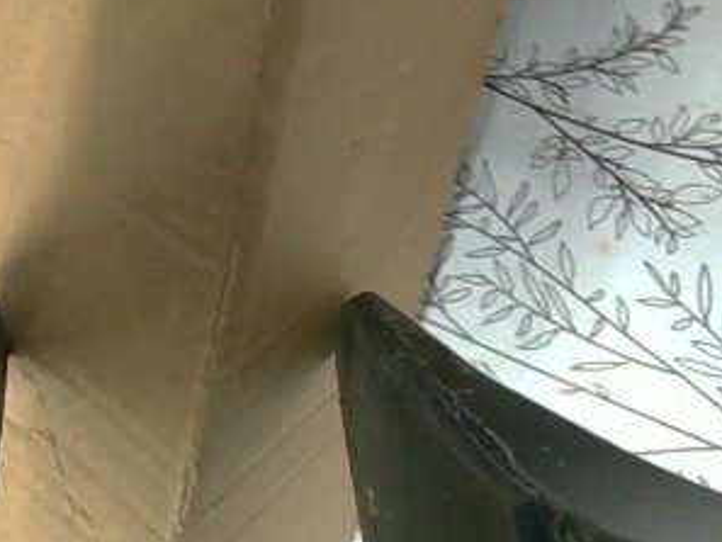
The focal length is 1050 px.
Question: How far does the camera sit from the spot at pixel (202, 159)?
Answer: The spot at pixel (202, 159) appears at a camera distance of 11.1 centimetres.

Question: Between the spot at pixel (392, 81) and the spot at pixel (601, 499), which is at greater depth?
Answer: Between the spot at pixel (392, 81) and the spot at pixel (601, 499), the one lying at greater depth is the spot at pixel (392, 81).

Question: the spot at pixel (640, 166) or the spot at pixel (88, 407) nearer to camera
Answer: When the spot at pixel (640, 166) and the spot at pixel (88, 407) are compared by distance to the camera, the closer is the spot at pixel (88, 407).

